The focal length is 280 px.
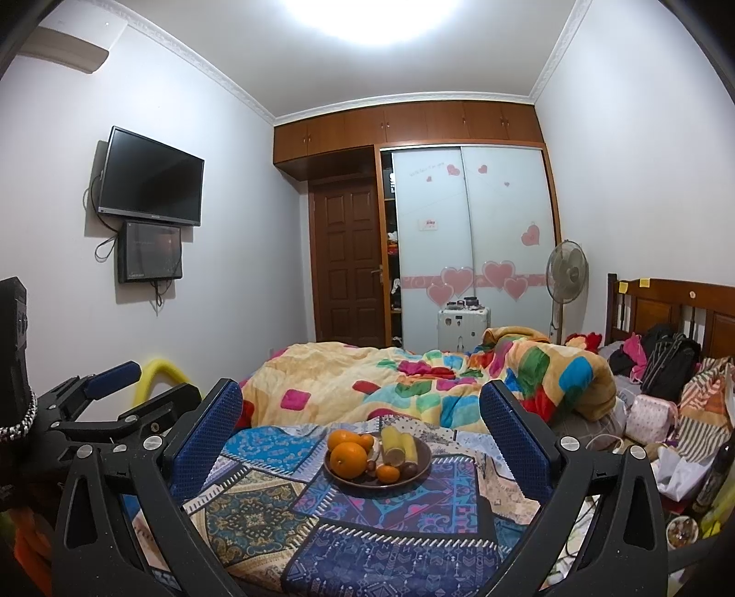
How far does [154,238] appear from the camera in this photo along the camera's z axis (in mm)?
1144

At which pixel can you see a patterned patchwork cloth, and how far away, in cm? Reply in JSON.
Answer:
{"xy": [257, 509], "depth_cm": 33.7}

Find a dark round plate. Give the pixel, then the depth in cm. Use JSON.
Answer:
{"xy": [425, 452], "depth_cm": 47.0}

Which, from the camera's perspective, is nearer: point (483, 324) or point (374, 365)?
point (374, 365)

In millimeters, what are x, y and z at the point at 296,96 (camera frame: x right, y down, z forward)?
(-560, -1871, 2013)

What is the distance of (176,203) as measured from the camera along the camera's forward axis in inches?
50.03

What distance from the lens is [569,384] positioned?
1.852ft

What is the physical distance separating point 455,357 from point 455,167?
1.677m

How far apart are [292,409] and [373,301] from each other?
7.401ft

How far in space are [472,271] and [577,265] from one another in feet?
2.915

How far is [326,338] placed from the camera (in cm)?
321.9

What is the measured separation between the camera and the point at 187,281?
148.8 centimetres

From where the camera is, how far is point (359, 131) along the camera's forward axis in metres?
2.232

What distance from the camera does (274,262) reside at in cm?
254.6

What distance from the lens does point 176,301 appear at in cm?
140.0

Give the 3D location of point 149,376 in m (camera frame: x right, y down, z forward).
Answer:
(-1.051, 0.360, 1.112)

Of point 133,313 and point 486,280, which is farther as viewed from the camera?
point 486,280

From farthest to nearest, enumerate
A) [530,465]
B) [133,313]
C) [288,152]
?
[288,152], [133,313], [530,465]

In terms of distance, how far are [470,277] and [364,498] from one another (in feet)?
6.869
